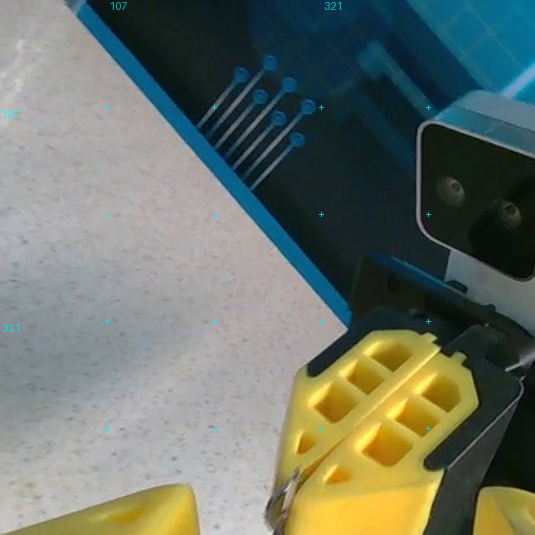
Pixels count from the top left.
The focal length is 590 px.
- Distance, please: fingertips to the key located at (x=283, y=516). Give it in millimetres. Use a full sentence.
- From the fingertips, the distance to the key located at (x=283, y=516) comes to 50 millimetres.
